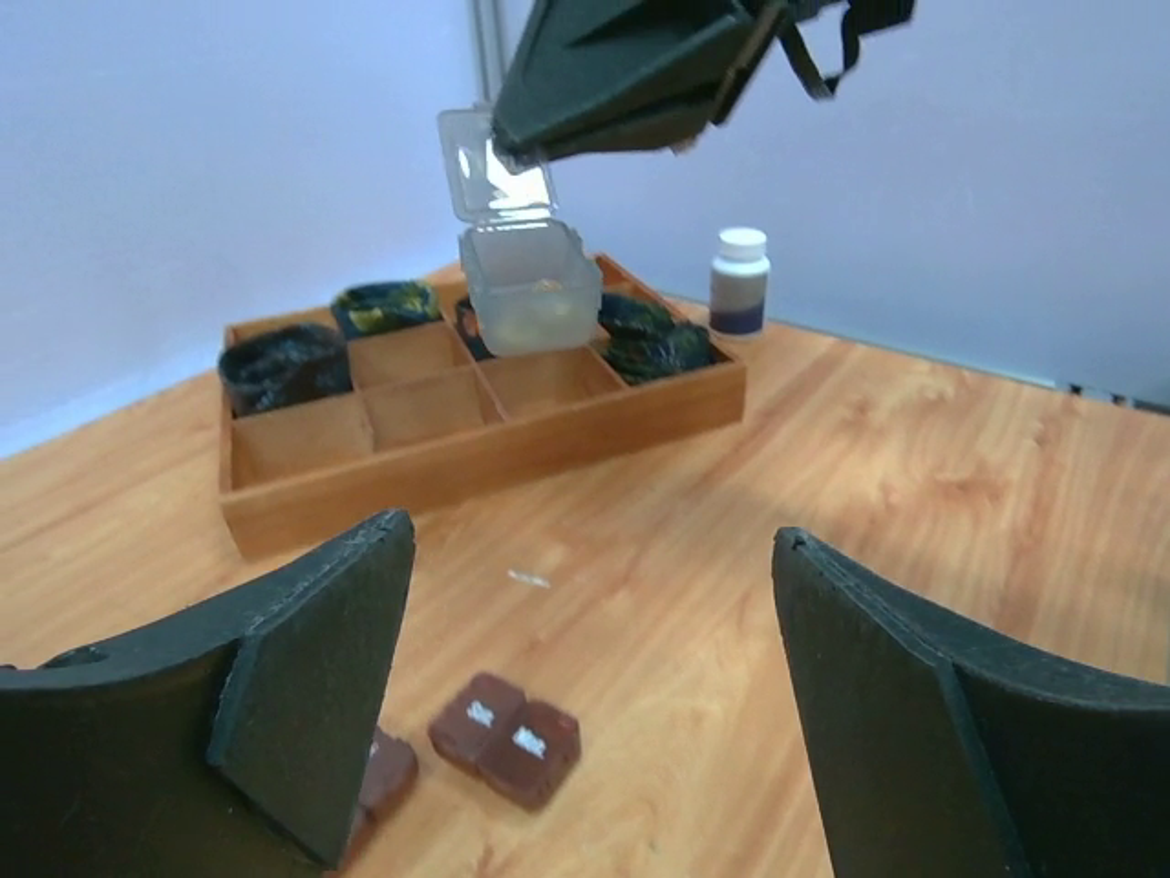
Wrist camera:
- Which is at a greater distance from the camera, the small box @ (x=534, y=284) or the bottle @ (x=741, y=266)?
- the bottle
